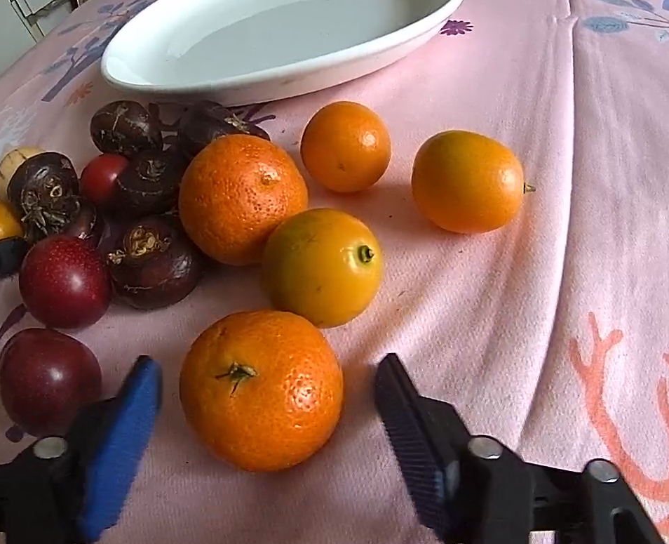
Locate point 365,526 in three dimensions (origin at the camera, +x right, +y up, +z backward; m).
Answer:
(0.010, -0.067, -0.101)

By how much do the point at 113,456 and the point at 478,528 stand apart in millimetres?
70

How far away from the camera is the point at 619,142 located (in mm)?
161

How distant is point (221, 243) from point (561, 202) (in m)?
0.13

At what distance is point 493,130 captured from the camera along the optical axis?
7.17 inches

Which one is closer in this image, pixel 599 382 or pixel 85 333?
pixel 599 382

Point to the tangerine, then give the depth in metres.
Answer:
(261, 390), 0.096 metres

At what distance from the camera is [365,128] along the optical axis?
0.15 meters

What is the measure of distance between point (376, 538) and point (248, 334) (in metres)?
0.06

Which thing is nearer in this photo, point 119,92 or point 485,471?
point 485,471

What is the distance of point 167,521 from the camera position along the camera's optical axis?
10.7cm

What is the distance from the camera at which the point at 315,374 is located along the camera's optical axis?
0.10 m

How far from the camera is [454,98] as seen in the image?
20.0 cm

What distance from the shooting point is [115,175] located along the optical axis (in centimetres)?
18.4

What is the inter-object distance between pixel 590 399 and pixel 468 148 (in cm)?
8.8

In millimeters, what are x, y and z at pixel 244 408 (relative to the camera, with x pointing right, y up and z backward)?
(-20, -32, -95)

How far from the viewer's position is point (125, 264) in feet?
0.49

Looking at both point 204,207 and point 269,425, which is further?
point 204,207
